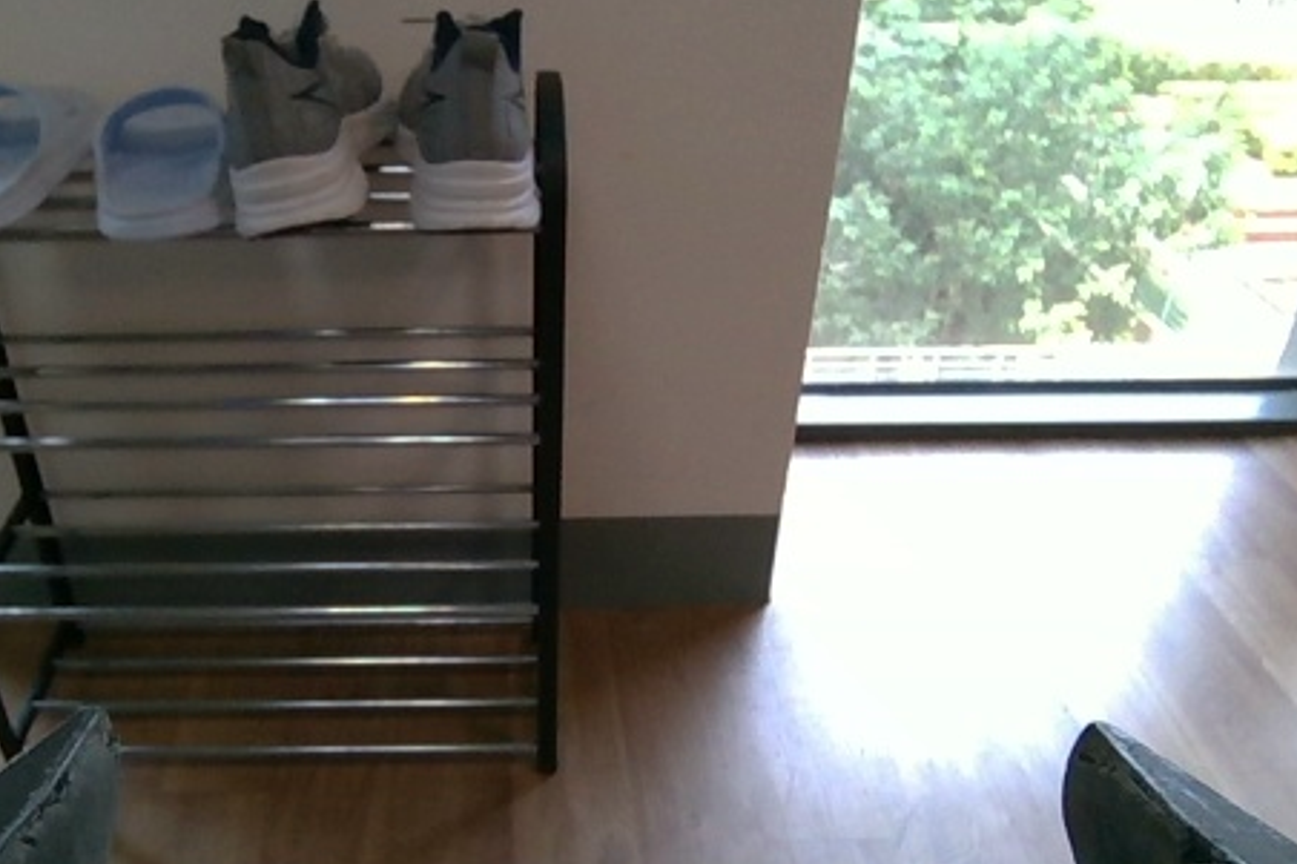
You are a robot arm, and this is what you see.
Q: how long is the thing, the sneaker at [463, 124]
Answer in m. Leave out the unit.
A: 0.130
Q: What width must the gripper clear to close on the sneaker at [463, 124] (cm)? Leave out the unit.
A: 8.1
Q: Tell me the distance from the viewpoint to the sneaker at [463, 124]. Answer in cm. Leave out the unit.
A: 70.7
